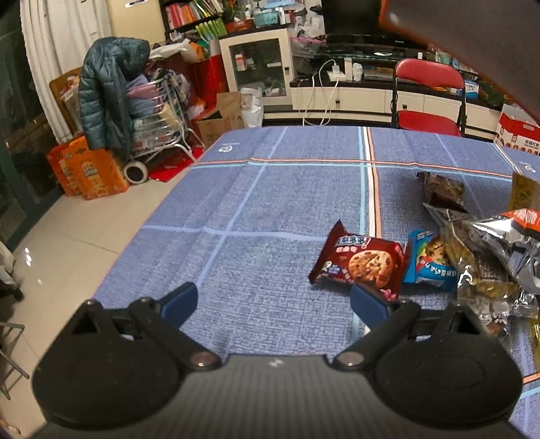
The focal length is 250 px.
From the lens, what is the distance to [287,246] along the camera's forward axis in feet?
0.836

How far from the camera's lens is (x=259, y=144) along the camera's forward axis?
1.482ft

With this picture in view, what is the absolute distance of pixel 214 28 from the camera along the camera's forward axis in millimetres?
1425

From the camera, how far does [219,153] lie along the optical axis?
45.1 cm

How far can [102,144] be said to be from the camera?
997 millimetres

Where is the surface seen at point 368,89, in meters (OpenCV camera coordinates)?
(0.516, -0.778, 1.233)

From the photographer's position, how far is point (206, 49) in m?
1.377

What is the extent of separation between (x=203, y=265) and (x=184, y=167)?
1.220m

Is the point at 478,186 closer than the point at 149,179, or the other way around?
the point at 478,186

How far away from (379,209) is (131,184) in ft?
4.776

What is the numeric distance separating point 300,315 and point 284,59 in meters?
1.609

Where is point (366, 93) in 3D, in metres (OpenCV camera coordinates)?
(0.504, -0.760, 1.254)

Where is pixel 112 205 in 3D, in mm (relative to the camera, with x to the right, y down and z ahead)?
(-943, -109, 1202)

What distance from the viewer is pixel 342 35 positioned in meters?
1.304

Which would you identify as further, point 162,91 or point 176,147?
point 176,147

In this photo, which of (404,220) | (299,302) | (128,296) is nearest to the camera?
(299,302)

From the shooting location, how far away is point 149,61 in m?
1.082

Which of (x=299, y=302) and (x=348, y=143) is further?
(x=348, y=143)

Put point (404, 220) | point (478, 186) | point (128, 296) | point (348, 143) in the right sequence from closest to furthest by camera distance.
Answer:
point (128, 296) < point (404, 220) < point (478, 186) < point (348, 143)

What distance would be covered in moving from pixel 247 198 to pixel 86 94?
1161 mm

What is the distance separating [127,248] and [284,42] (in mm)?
1532

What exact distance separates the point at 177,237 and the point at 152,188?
113.7 centimetres

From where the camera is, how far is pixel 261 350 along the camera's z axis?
0.581 feet
